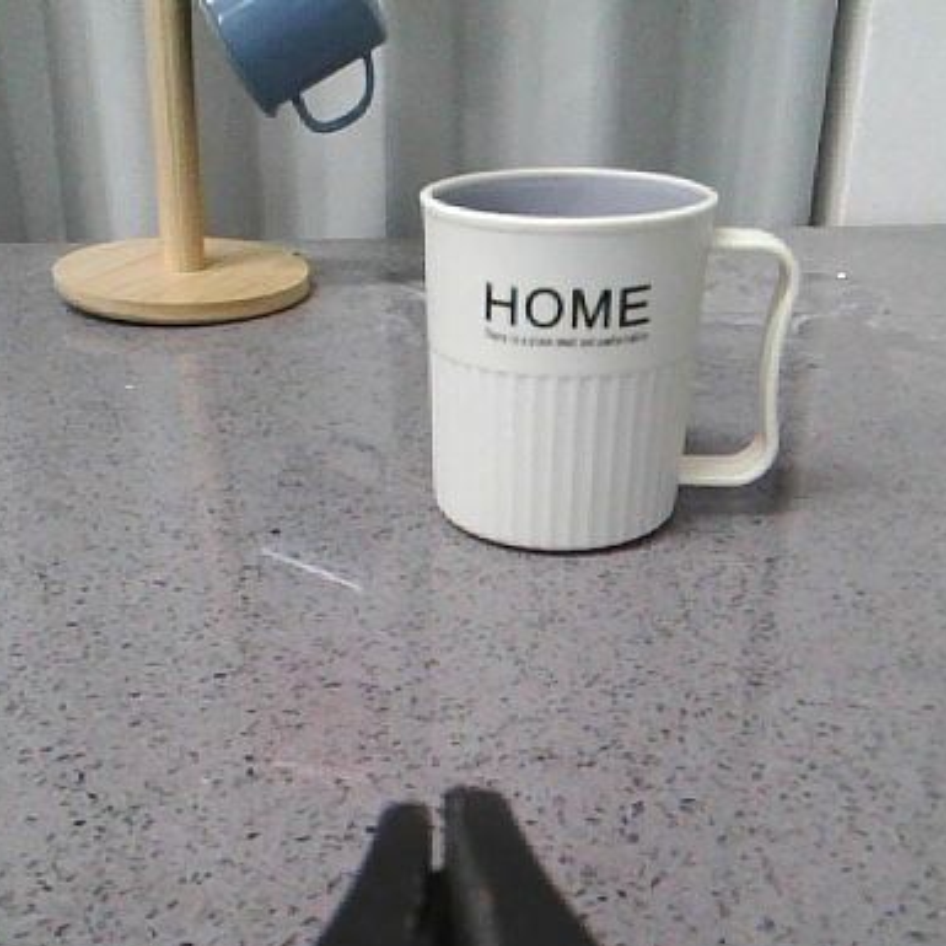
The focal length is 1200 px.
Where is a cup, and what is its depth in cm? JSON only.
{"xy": [563, 271], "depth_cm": 29.9}
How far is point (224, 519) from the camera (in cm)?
36.5
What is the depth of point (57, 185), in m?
0.720
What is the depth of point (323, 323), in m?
0.557
